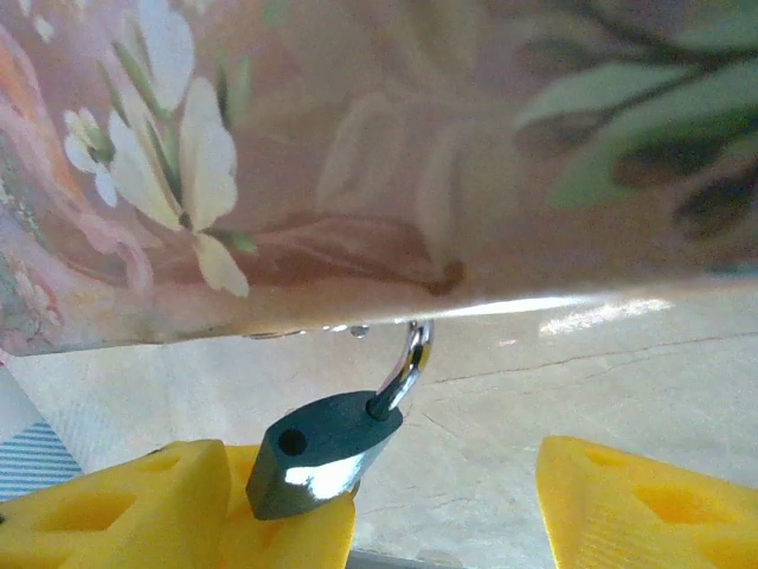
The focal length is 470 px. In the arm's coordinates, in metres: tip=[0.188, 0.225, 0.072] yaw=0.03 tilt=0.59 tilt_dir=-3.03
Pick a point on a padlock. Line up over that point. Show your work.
Padlock: pixel (322, 448)
Where the gripper would land: (498, 315)
Error right in the picture ≈ -0.003 m
Error up in the picture ≈ 0.014 m, after correcting for the viewing angle (in raw pixels, the point is below the landing spot)
Picture right, in the arm's axes = (cos(yaw), sin(yaw)) = (cos(0.03), sin(0.03)) = (1.000, 0.030)
Picture up, in the arm's axes = (-sin(yaw), cos(yaw)) = (-0.030, 1.000)
Move = error right × picture right + error up × picture up = -0.003 × (1.000, 0.030) + 0.014 × (-0.030, 1.000) = (-0.003, 0.014) m
Target = tip + move = (0.188, 0.225) + (-0.003, 0.014) = (0.185, 0.239) m
Length of the move = √((-0.003)² + 0.014²) = 0.014 m
Lined up before the move (within 0.02 m)? 0.014 < 0.02, so yes
